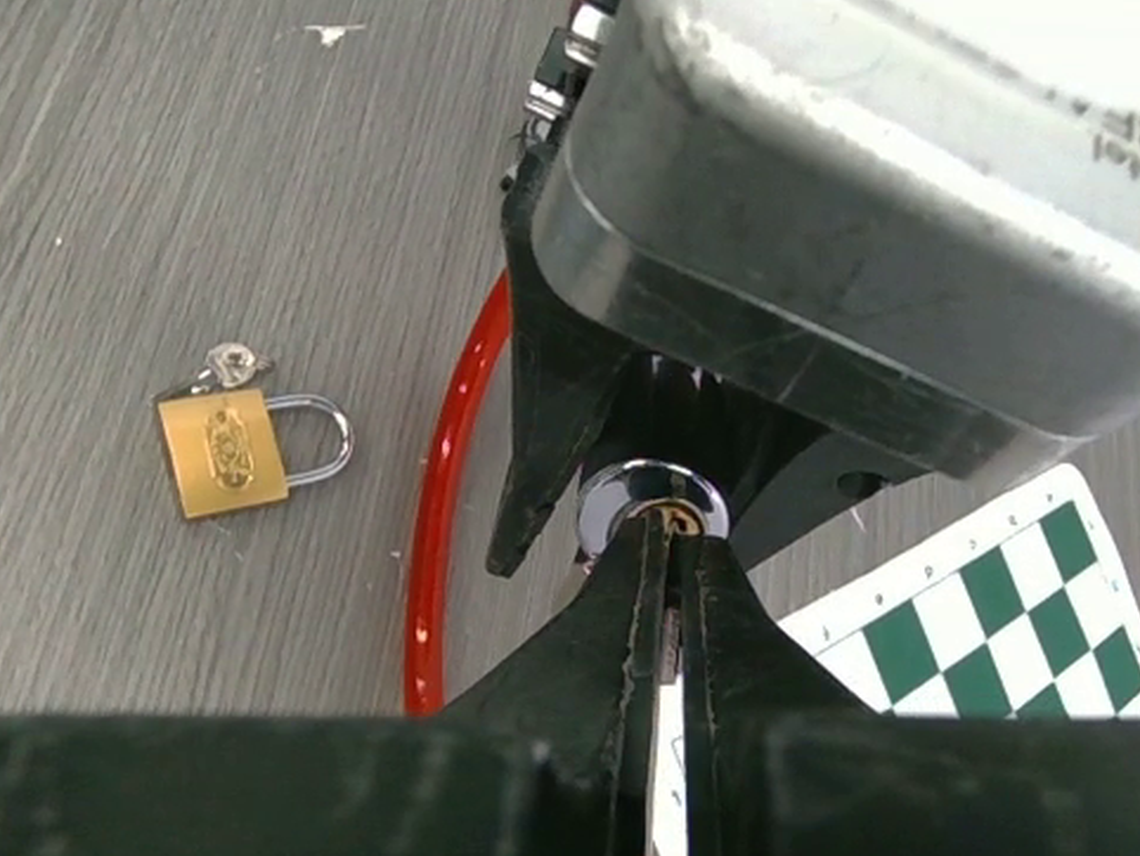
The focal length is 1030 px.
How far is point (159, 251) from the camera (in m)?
0.328
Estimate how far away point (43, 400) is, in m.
0.298
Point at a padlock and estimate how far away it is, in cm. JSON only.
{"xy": [225, 455], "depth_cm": 31.2}
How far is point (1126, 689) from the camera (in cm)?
55.1
